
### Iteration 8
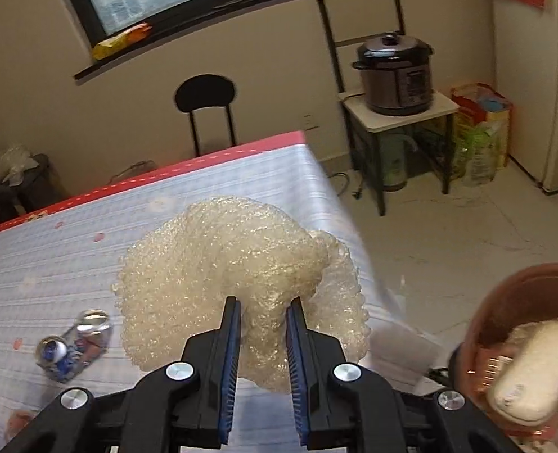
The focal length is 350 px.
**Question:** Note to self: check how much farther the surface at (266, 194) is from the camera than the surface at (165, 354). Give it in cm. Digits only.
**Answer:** 39.0

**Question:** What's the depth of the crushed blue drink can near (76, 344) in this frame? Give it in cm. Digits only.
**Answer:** 39.5


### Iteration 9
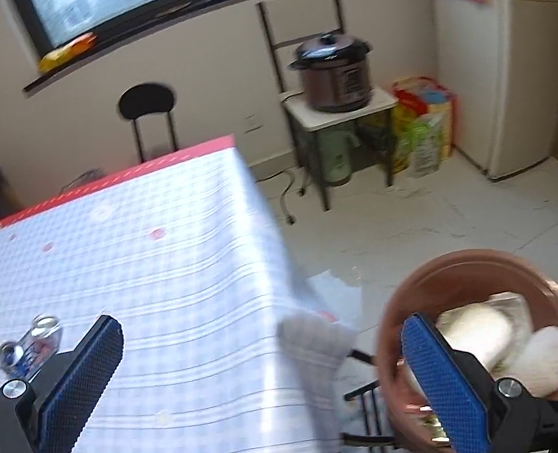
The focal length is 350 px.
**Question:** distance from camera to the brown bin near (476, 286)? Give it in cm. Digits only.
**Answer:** 40.7

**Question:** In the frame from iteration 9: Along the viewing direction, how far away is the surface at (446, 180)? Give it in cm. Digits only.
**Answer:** 146.9

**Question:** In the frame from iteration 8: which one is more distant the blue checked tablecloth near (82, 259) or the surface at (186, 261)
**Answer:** blue checked tablecloth near (82, 259)


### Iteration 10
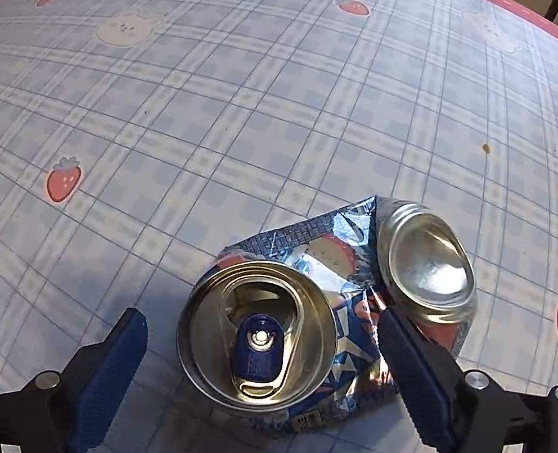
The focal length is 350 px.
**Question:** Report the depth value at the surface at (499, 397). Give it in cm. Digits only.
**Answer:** 6.5

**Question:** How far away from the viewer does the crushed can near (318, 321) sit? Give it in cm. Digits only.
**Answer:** 11.6

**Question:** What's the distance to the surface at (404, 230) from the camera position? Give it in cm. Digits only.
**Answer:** 13.7

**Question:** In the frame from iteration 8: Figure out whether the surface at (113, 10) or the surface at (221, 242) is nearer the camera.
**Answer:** surface at (221, 242)

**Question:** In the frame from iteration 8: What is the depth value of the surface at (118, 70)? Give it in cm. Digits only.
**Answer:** 121.5

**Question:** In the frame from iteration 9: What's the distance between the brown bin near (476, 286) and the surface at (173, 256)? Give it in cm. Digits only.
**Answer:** 42.1

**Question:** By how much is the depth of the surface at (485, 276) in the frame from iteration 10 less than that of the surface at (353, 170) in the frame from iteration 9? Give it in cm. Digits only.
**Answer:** 149.7

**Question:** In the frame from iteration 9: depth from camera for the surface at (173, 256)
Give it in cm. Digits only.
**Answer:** 47.1

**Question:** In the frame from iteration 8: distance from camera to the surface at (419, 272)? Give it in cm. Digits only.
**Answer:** 118.4

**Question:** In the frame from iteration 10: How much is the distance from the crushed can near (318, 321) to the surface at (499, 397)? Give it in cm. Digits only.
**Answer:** 6.6

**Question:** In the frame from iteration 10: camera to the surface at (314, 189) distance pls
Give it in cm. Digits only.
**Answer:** 16.8

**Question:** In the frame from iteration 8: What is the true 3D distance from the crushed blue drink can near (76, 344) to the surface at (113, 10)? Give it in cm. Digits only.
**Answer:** 138.5

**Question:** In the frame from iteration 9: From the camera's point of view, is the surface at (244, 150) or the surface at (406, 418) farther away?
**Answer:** surface at (244, 150)

